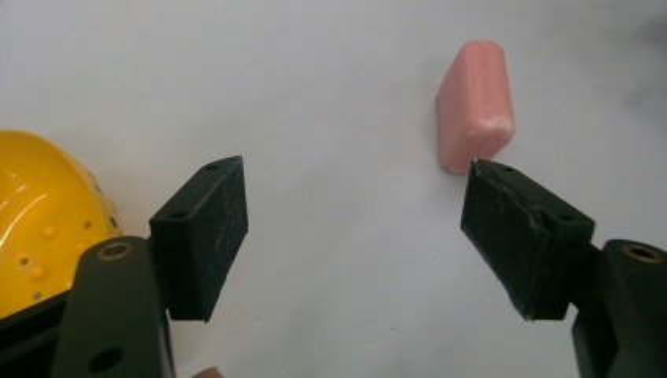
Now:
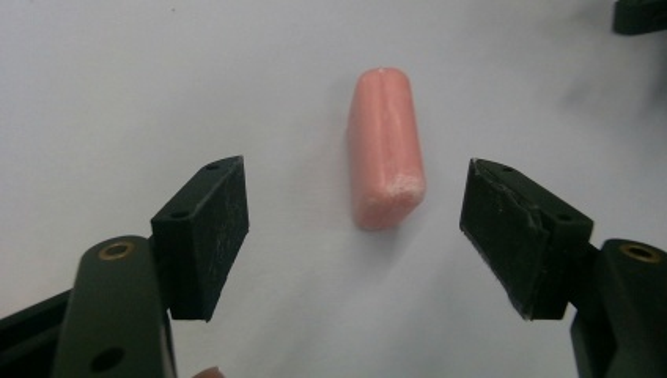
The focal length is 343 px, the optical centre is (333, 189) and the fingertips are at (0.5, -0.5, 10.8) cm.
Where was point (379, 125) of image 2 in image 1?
[479, 80]
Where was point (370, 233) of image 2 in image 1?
[452, 176]
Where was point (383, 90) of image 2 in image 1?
[482, 55]
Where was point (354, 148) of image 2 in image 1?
[450, 103]
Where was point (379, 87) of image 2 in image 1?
[480, 53]
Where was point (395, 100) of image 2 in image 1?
[492, 63]
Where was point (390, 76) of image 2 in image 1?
[489, 46]
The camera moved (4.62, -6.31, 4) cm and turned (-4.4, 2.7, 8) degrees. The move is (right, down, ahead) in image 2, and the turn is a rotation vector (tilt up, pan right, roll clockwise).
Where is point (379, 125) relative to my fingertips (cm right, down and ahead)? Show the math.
In image 1: (479, 80)
Lens distortion: small
Without the rotation = (479, 80) rotated by (4.4, -2.7, -8) degrees = (446, 34)
Shift in y = 34 − 125 = -91 px
Pixels from centre = 34 − 189 = -155 px
Depth = (focal length × move down − pixels from centre × move ahead) / shift = (343 × (-6.31) − (-155) × 4) / (-91) = (-2164.33 − (-620)) / (-91) = -1544.33 / (-91) = 17.0 cm
Right of the camera = (x − centre x) × depth / focal length = (379 − 333) × 17.0 / 343 = 2.3 cm
Down from the camera = (y − centre y) × depth / focal length = (125 − 189) × 17.0 / 343 = -3.2 cm
From the fingertips = (right, down, depth) − fingertips = (2.3, -3.2, 17.0) − (0.5, -0.5, 10.8) = (1.8, -2.7, 6.2) cm
Between the fingers? no
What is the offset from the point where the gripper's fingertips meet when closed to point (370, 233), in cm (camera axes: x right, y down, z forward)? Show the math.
In image 1: (452, 176)
Lens distortion: small
Without the rotation = (452, 176) rotated by (4.4, -2.7, -8) degrees = (430, 135)
Shift in y = 135 − 233 = -98 px
Pixels from centre = 135 − 189 = -54 px
Depth = (focal length × move down − pixels from centre × move ahead) / shift = (343 × (-6.31) − (-54) × 4) / (-98) = (-2164.33 − (-216)) / (-98) = -1948.33 / (-98) = 19.9 cm
Right of the camera = (x − centre x) × depth / focal length = (370 − 333) × 19.9 / 343 = 2.1 cm
Down from the camera = (y − centre y) × depth / focal length = (233 − 189) × 19.9 / 343 = 2.6 cm
From the fingertips = (right, down, depth) − fingertips = (2.1, 2.6, 19.9) − (0.5, -0.5, 10.8) = (1.6, 3.1, 9.1) cm
Between the fingers? no
